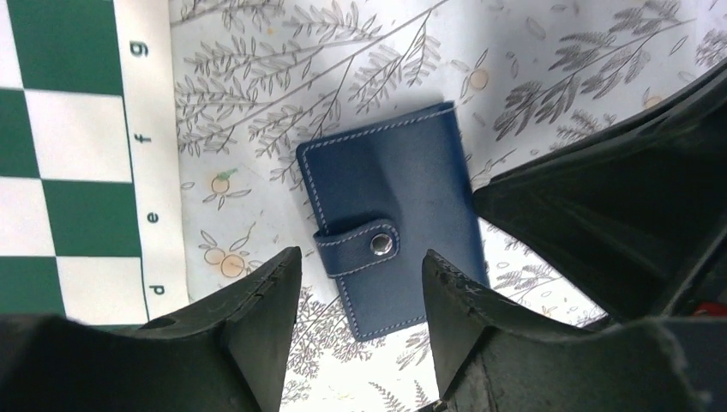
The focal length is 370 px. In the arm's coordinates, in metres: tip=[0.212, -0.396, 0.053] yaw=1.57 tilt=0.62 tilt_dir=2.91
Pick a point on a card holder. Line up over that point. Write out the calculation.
Card holder: at (385, 171)
Going straight down, the gripper lands at: (352, 237)
Offset right in the picture ≈ 0.016 m
Offset up in the picture ≈ 0.030 m
Picture right, in the arm's axes = (cos(yaw), sin(yaw)) = (cos(1.57), sin(1.57)) = (0.001, 1.000)
Picture up, in the arm's axes = (-sin(yaw), cos(yaw)) = (-1.000, 0.001)
Move = offset right * picture right + offset up * picture up = 0.016 * (0.001, 1.000) + 0.030 * (-1.000, 0.001) = (-0.030, 0.016) m
New position = tip + move = (0.212, -0.396) + (-0.030, 0.016) = (0.182, -0.380) m
Distance to move = sqrt((-0.030)^2 + 0.016^2) = 0.034 m
Already lined up (within 0.02 m)? 0.034 >= 0.02, so no
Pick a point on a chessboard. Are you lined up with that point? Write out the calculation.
Chessboard: at (94, 268)
Going straight down, the gripper lands at: (352, 237)
Offset right in the picture ≈ -0.121 m
Offset up in the picture ≈ -0.015 m
Picture right, in the arm's axes = (cos(yaw), sin(yaw)) = (cos(1.57), sin(1.57)) = (0.001, 1.000)
Picture up, in the arm's axes = (-sin(yaw), cos(yaw)) = (-1.000, 0.001)
Move = offset right * picture right + offset up * picture up = -0.121 * (0.001, 1.000) + (-0.015) * (-1.000, 0.001) = (0.015, -0.121) m
New position = tip + move = (0.212, -0.396) + (0.015, -0.121) = (0.227, -0.517) m
Distance to move = sqrt(0.015^2 + (-0.121)^2) = 0.122 m
Lined up (within 0.02 m)? 0.122 >= 0.02, so no
